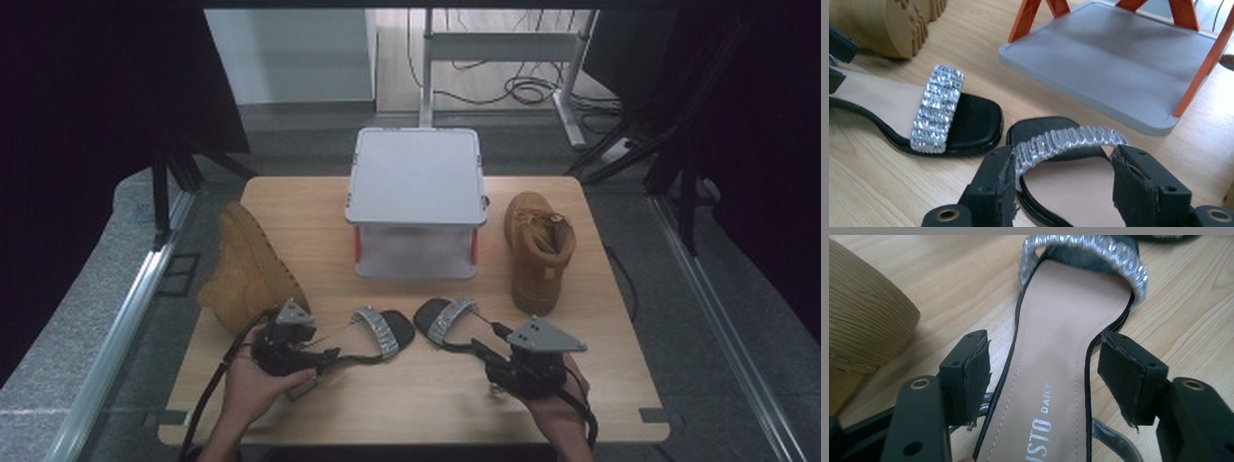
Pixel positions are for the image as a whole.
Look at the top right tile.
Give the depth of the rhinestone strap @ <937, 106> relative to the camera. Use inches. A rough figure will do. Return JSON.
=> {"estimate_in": 10}
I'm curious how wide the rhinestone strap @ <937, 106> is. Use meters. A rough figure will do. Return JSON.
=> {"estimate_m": 0.03}
